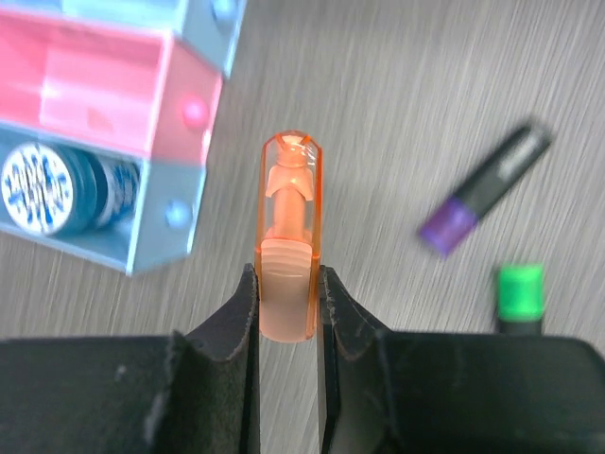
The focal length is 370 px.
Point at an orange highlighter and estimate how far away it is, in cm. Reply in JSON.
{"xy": [288, 218], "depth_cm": 12.7}
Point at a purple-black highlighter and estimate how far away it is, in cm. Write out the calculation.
Pixel: (484, 187)
Opposite edges: (428, 246), (544, 125)
Size in pixels = √((544 − 428)² + (246 − 125)²) = 168 px
Real size ≈ 11.2 cm
Depth = focal length × real size / size in pixels = 370 × 11.2 / 168 = 24.7 cm
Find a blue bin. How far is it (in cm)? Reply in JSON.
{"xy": [161, 227], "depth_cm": 25.5}
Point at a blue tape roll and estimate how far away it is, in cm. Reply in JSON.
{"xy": [43, 184], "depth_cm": 24.6}
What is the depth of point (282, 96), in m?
0.286
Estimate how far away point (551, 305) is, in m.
0.256
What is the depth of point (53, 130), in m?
0.323
